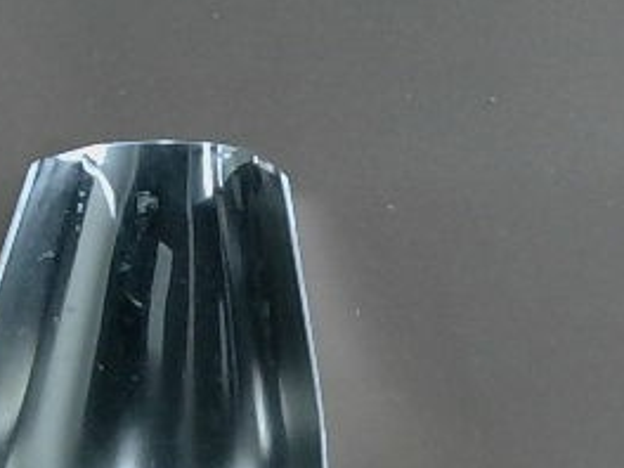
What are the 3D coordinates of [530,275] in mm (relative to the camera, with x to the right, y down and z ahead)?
(60, 12, 304)

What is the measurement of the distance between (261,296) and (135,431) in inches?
1.94

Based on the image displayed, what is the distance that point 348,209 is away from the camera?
0.309 meters

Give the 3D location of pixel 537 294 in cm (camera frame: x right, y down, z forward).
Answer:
(6.2, 1.7, 30.4)

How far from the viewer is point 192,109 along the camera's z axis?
31.5 centimetres

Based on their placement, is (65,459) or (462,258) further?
(462,258)

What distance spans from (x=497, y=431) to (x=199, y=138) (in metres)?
0.117

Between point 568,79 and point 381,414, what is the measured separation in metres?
0.106

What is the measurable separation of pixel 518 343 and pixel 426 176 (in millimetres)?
53

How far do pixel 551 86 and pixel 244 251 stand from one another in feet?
0.318

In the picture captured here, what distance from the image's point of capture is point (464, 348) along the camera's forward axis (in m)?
0.303

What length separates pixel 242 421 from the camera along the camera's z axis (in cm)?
28.8

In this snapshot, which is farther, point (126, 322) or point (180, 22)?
point (180, 22)

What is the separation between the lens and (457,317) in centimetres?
30.4

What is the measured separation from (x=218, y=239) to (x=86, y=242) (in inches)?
1.42

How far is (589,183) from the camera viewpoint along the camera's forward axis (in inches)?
12.03

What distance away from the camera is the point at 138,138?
1.033 ft

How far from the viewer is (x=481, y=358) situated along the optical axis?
0.994ft

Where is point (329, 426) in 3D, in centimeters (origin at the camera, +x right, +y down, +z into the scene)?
(0.5, 5.4, 30.4)

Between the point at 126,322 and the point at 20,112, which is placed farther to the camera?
the point at 20,112

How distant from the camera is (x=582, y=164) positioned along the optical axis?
306mm
